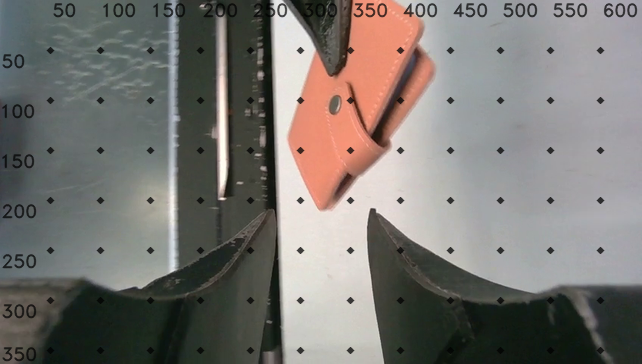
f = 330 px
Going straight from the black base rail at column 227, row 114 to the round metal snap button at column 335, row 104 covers two hundred sixty-two millimetres.
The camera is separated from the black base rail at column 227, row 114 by three hundred ninety-two millimetres.
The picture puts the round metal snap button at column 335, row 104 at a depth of one hundred sixty-three millimetres.
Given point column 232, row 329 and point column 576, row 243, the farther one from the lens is point column 576, row 243.
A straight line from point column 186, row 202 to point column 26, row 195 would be two hundred seventy-six millimetres long.
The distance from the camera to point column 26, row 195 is four hundred sixty-seven millimetres.
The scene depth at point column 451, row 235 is three hundred thirteen millimetres.
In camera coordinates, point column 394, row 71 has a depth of one hundred thirty-one millimetres.
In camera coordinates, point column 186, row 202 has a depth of three hundred ninety-two millimetres.
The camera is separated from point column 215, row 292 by sixty-seven millimetres.
